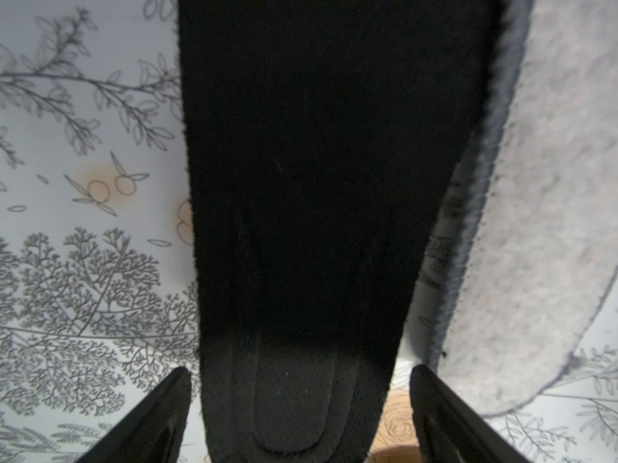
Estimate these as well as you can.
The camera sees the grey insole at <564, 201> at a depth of 0.075 metres.
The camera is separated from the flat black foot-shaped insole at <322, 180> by 0.075 metres.
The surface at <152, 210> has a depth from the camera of 0.082 metres.
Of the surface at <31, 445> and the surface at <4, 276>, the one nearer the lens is the surface at <4, 276>.
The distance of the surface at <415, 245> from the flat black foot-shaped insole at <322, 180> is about 0.035 metres.
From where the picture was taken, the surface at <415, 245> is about 0.083 metres away.
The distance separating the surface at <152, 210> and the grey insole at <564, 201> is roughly 0.121 metres.
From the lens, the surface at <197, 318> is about 0.096 metres away.
